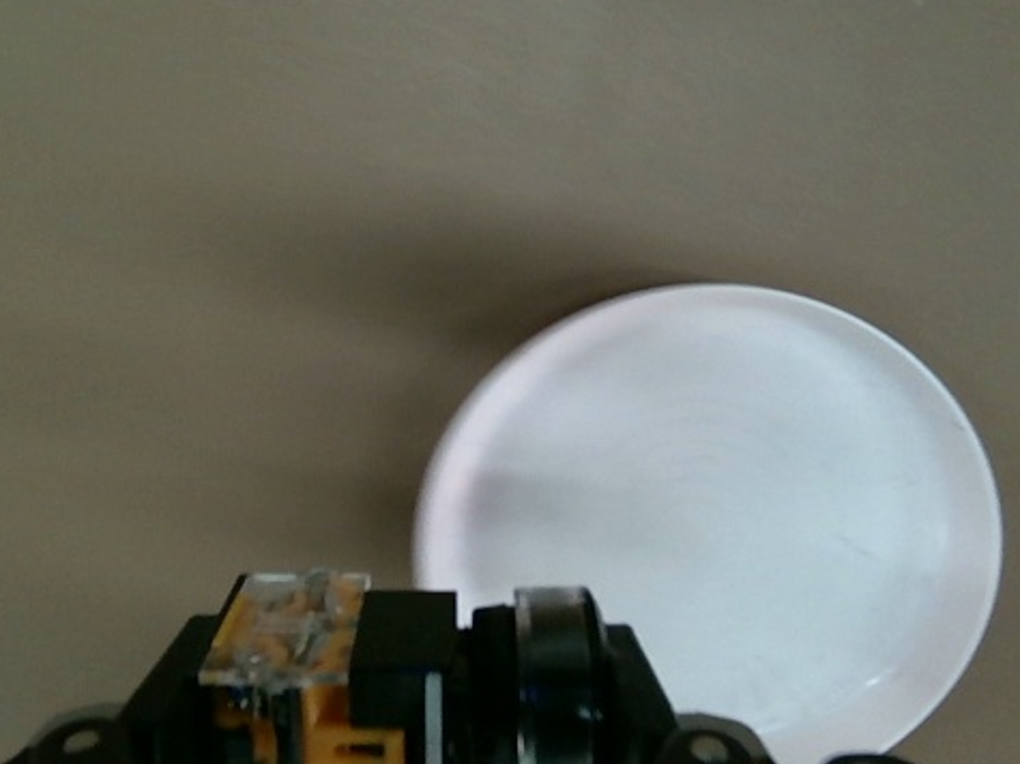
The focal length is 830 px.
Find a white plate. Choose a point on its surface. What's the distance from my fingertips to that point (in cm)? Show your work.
Where the fingertips would meet: at (418, 657), depth ≈ 16.4 cm
White plate: at (729, 458), depth ≈ 27.5 cm
Ahead = object depth - fingertip depth = 27.5 - 16.4 = 11.1 cm
Right of the fingertips ≈ 9.5 cm
Down from the fingertips ≈ -2.6 cm
Straight-line distance = sqrt(ahead^2 + right^2 + down^2) = sqrt(11.1^2 + 9.5^2 + (-2.6)^2) = 14.8 cm
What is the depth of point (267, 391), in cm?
28.6
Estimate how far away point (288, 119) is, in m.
0.267
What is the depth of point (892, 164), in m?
0.255
